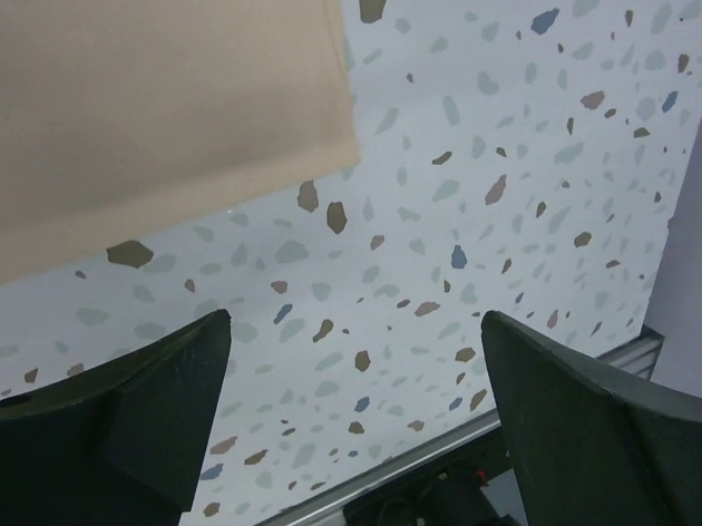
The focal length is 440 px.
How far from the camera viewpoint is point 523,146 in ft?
0.951

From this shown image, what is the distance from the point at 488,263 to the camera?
0.328 m

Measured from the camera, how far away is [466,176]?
283 mm

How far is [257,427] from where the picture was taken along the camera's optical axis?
31.2cm

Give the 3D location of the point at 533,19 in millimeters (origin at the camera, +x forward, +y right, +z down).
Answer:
(250, 105, -140)

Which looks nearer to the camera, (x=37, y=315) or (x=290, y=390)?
(x=37, y=315)

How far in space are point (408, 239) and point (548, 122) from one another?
0.122m

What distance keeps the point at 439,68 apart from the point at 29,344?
260 mm

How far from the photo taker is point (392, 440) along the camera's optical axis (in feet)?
1.257

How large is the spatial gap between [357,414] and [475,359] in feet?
0.369

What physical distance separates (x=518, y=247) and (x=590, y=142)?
9.0 cm

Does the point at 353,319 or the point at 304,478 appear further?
the point at 304,478

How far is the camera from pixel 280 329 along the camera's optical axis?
0.918ft

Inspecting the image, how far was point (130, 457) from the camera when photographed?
85mm

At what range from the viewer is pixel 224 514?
1.118 feet

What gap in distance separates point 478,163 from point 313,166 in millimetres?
112

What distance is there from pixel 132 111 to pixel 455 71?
0.554ft

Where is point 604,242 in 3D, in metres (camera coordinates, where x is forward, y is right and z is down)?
(0.372, 0.219, -0.018)

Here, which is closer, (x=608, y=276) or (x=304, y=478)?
(x=304, y=478)

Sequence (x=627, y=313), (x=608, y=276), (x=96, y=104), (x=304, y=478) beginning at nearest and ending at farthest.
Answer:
1. (x=96, y=104)
2. (x=304, y=478)
3. (x=608, y=276)
4. (x=627, y=313)

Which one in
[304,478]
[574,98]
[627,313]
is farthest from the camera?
[627,313]

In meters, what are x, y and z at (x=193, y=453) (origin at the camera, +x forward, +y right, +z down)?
(0.116, -0.042, 0.051)

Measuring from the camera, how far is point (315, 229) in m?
0.257
